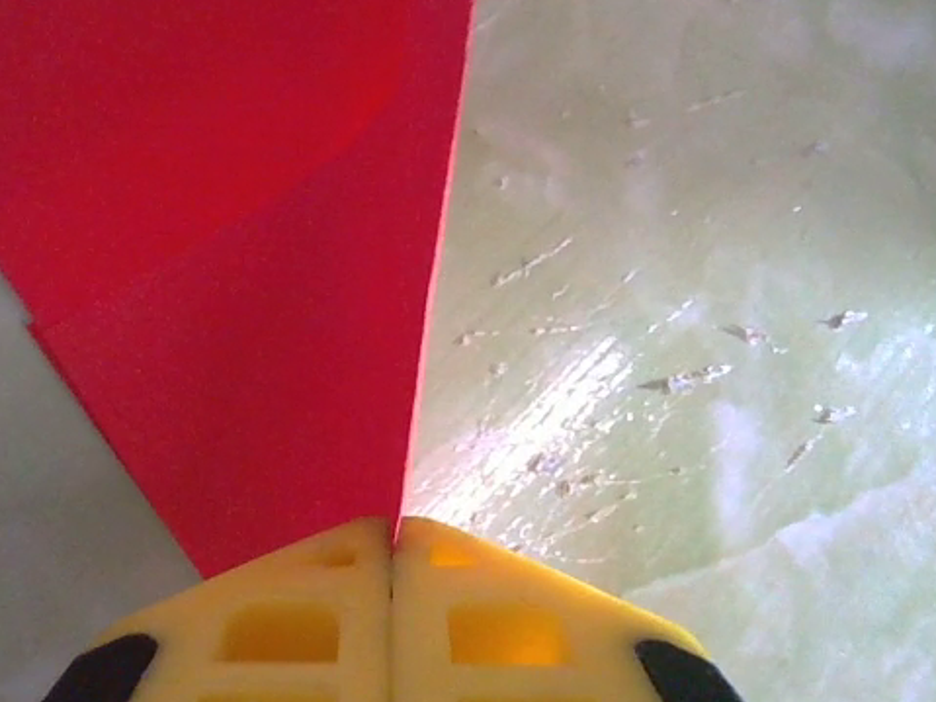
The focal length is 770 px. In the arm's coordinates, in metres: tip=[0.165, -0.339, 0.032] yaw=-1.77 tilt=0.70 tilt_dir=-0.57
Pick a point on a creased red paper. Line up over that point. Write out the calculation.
Creased red paper: at (210, 135)
Going straight down, the gripper lands at: (355, 488)
Error right in the image ≈ -0.023 m
Error up in the image ≈ 0.052 m
Image right, in the arm's axes = (cos(yaw), sin(yaw)) = (cos(-1.77), sin(-1.77)) = (-0.198, -0.980)
Image up, in the arm's axes = (-sin(yaw), cos(yaw)) = (0.980, -0.198)
Move = error right * image right + error up * image up = -0.023 * (-0.198, -0.980) + 0.052 * (0.980, -0.198) = (0.056, 0.012) m
New position = tip + move = (0.165, -0.339) + (0.056, 0.012) = (0.221, -0.327) m
Distance to move = sqrt(0.056^2 + 0.012^2) = 0.057 m
Lined up to begin with (within 0.02 m)? 0.057 >= 0.02, so no
